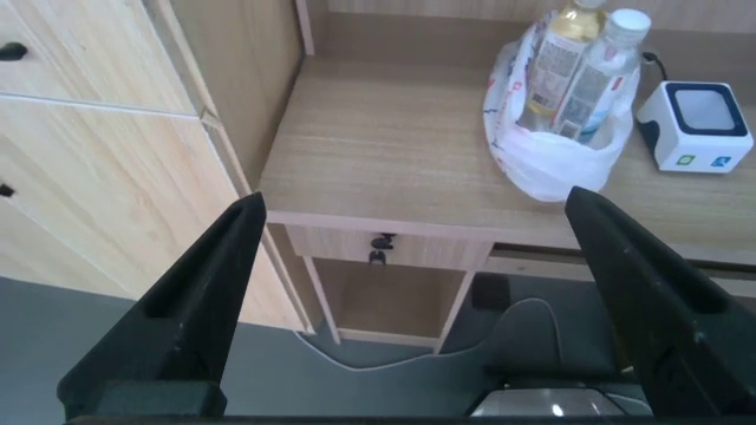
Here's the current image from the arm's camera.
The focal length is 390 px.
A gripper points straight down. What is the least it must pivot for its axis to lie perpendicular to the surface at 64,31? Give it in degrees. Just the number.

90

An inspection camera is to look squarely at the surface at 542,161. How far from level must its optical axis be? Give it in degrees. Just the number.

7

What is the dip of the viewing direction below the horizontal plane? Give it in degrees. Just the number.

55

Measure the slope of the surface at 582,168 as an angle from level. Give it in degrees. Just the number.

85

